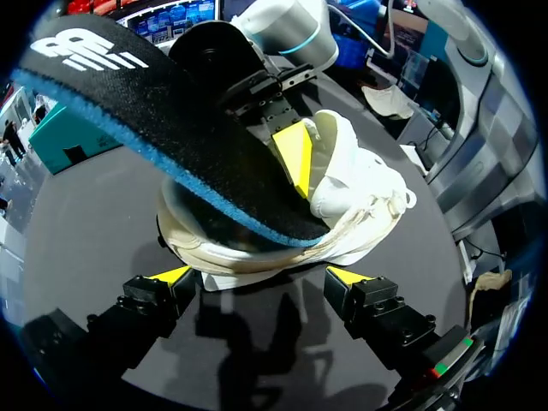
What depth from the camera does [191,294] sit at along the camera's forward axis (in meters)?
0.097

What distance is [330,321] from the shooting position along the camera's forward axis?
0.514 ft

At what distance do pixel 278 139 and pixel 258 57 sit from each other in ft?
0.274

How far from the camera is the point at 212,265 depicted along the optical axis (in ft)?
0.353

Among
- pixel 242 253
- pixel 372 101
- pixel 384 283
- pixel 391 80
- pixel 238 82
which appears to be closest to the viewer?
pixel 384 283

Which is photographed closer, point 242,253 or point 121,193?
point 242,253

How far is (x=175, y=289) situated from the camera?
73mm

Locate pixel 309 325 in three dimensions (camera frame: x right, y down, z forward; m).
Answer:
(0.043, 0.125, 0.154)

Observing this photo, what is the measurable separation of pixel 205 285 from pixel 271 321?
7.4 centimetres

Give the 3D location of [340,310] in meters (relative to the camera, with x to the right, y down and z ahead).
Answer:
(0.040, 0.058, 0.082)

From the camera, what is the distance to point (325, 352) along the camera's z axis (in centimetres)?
13.8

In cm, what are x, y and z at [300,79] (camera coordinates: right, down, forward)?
(2.7, -10.7, 12.6)

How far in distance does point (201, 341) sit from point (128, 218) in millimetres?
177

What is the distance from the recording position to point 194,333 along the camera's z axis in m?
0.138

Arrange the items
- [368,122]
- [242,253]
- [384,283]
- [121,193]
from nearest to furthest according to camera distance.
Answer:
[384,283] → [242,253] → [121,193] → [368,122]

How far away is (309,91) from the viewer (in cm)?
42.5

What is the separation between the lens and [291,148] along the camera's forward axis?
0.344 feet

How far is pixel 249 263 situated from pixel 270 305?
8.5cm

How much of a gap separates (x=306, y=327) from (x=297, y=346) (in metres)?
0.023

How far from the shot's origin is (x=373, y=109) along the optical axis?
1.377 meters

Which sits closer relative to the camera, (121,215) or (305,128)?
(305,128)

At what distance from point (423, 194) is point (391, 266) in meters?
0.202

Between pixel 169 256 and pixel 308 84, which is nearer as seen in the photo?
pixel 169 256
